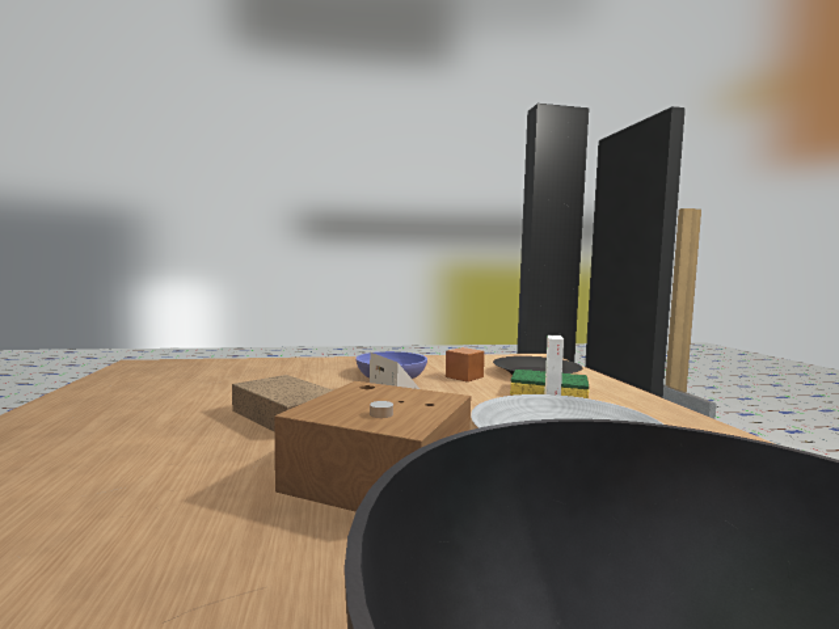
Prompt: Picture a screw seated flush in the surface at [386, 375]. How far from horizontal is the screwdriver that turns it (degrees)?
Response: 0

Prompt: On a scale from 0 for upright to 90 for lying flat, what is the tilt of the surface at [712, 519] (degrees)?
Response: 22

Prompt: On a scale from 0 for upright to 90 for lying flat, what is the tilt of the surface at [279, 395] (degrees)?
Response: 89

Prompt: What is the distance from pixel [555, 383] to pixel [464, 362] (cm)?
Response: 17.0

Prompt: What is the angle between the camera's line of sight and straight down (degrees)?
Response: 84

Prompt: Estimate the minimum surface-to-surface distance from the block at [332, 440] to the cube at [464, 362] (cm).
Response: 29.7

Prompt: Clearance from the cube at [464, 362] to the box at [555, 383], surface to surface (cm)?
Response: 13.9

